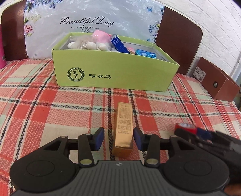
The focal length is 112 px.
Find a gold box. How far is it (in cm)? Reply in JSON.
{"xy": [123, 128], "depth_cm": 13.6}
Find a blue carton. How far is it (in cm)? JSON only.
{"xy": [119, 44], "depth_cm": 21.2}
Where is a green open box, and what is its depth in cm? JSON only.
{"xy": [114, 71], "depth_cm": 22.0}
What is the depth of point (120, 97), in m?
0.237
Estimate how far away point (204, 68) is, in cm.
36.9
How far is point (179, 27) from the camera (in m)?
0.296
